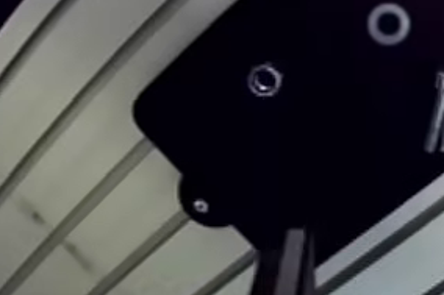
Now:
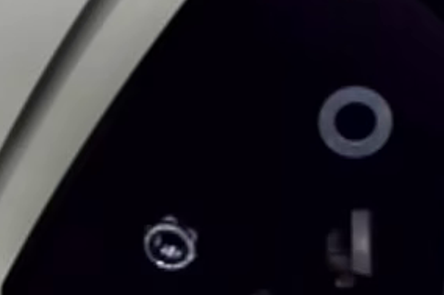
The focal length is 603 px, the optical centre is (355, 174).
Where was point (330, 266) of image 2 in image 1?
[358, 111]
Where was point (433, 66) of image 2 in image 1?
[437, 0]
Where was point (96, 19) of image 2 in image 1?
out of view
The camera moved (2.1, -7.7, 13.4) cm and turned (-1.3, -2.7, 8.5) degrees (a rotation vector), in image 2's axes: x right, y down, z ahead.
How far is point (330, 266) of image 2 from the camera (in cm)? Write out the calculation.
Match in image 1: (358, 111)
Lens distortion: small
Without the rotation = (358, 111) rotated by (1.3, 2.7, -8.5) degrees = (376, 95)
Disparity in y = 95 - 266 = -171 px
Pixels from centre = 95 - 174 = -79 px
Depth = (focal length * move down - pixels from centre * move ahead) / disparity = (603 * (-7.7) - (-79) * 13.4) / (-171) = (-4643.1 - (-1058.6)) / (-171) = -3584.5 / (-171) = 21.0 cm
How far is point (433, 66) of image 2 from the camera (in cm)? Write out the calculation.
Match in image 1: (437, 0)
Lens distortion: too large to triangulate
Estimated depth ≈ 18.4 cm
